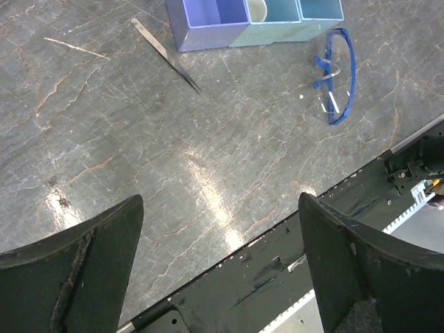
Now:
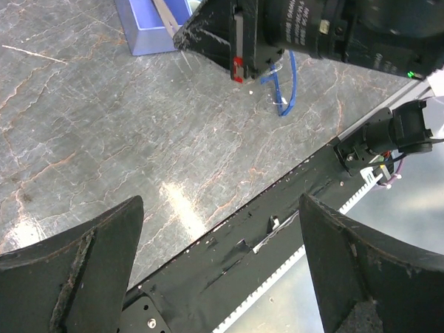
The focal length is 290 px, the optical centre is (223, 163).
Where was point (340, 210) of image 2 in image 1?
[383, 230]
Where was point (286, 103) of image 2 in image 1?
[338, 112]
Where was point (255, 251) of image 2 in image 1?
[289, 270]
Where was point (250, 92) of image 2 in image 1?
[301, 96]
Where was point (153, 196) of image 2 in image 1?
[189, 206]
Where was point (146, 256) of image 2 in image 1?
[178, 268]
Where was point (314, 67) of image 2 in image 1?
[373, 69]
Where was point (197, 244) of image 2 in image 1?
[230, 259]
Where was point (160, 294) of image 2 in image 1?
[189, 308]
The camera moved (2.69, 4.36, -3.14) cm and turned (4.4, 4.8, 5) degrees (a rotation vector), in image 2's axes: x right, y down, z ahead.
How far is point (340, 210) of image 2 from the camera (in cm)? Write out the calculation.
Same point in image 1: (383, 230)
Lens distortion: small
With the camera's turn undone = (383, 230) rotated by (-4.4, -4.8, -5) degrees = (361, 238)
Disparity in y = 238 - 210 = 28 px
Pixels from centre = 238 - 163 = 75 px
Depth = (focal length * move down - pixels from centre * move ahead) / disparity = (290 * 4.36 - 75 * (-3.14)) / 28 = (1264.4 - (-235.5)) / 28 = 1499.9 / 28 = 53.6 cm
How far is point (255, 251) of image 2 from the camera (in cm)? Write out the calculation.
Same point in image 1: (289, 270)
Lens distortion: small
With the camera's turn undone = (289, 270) rotated by (-4.4, -4.8, -5) degrees = (276, 289)
Disparity in y = 289 - 251 = 38 px
Pixels from centre = 289 - 163 = 126 px
Depth = (focal length * move down - pixels from centre * move ahead) / disparity = (290 * 4.36 - 126 * (-3.14)) / 38 = (1264.4 - (-395.64)) / 38 = 1660.04 / 38 = 43.7 cm
